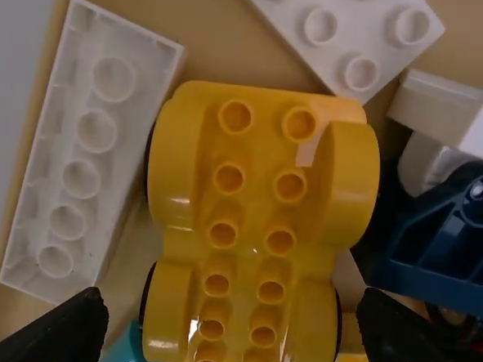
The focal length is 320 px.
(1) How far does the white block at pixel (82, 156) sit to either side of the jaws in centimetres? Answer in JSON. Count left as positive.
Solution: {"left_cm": 4.8}
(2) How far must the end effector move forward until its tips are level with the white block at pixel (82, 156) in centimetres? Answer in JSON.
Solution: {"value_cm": 2.8}
